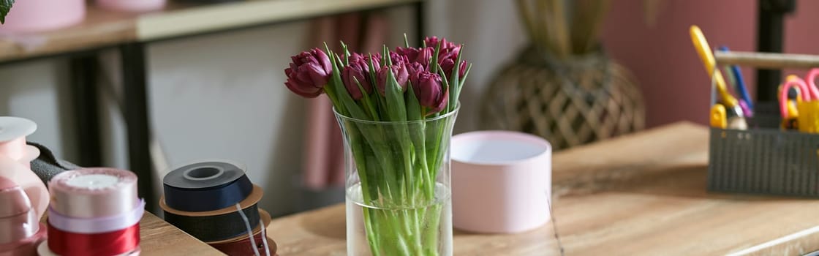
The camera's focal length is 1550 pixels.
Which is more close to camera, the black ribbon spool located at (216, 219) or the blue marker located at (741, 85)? black ribbon spool
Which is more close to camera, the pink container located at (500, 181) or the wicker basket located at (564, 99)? pink container
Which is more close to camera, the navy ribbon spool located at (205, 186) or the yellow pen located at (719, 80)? navy ribbon spool
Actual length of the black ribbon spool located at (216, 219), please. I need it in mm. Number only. 102
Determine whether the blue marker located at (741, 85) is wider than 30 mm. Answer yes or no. No
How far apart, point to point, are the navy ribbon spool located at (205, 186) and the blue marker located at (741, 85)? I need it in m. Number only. 0.837
